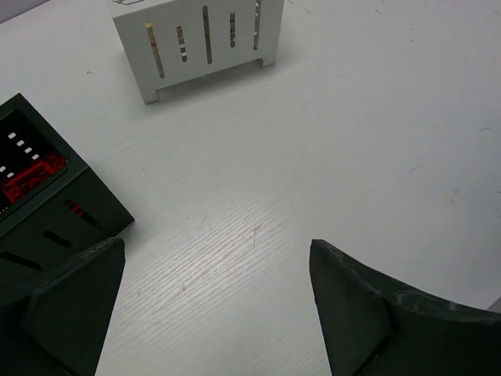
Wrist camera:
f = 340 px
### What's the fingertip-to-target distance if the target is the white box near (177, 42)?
0.308m

